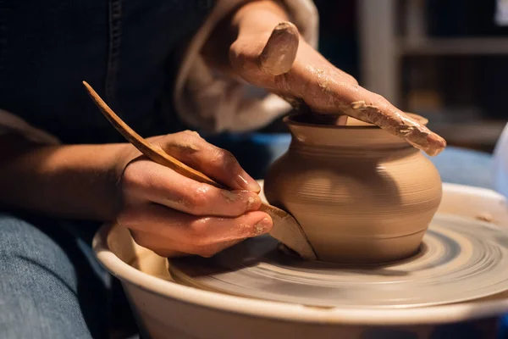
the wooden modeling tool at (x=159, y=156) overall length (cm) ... 19
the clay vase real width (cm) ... 11
